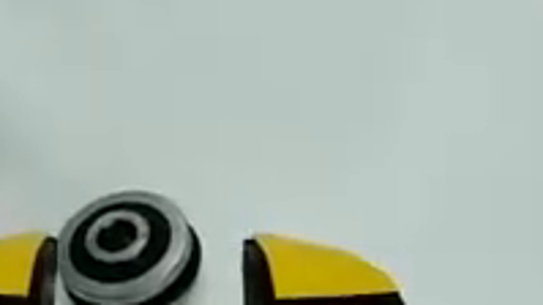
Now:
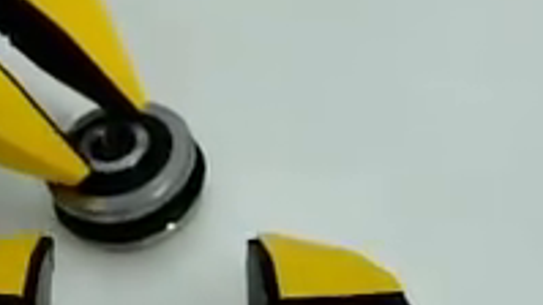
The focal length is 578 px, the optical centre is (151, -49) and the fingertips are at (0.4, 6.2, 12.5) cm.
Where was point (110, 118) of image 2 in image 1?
[114, 209]
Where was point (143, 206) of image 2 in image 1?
[144, 291]
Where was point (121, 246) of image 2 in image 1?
out of view
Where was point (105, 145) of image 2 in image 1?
[109, 237]
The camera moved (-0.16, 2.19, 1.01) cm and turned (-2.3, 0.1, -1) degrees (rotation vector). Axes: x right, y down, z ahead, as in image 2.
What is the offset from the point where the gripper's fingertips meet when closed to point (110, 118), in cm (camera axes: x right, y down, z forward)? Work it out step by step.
Match in image 1: (114, 209)
Lens distortion: too large to triangulate
Depth by eye: about 15.8 cm
Right of the camera = (x - centre x) * depth / focal length = (110 - 151) * 15.8 / 578 = -1.1 cm
Down from the camera = (y - centre y) * depth / focal length = (118 - (-49)) * 15.8 / 578 = 4.6 cm
Offset = (right, down, depth) - fingertips = (-1.1, 4.6, 15.8) - (0.4, 6.2, 12.5) = (-1.5, -1.6, 3.3) cm
If I closed now, would that point be between the fingertips? no
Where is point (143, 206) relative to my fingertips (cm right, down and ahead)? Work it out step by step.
Match in image 1: (144, 291)
Lens distortion: too large to triangulate
Depth by eye: about 13.2 cm
Right of the camera: about -0.2 cm
Down from the camera: about 6.3 cm
Offset = (right, down, depth) - fingertips = (-0.2, 6.3, 13.2) - (0.4, 6.2, 12.5) = (-0.6, 0.1, 0.7) cm
If I closed now, would that point be between the fingertips? maybe
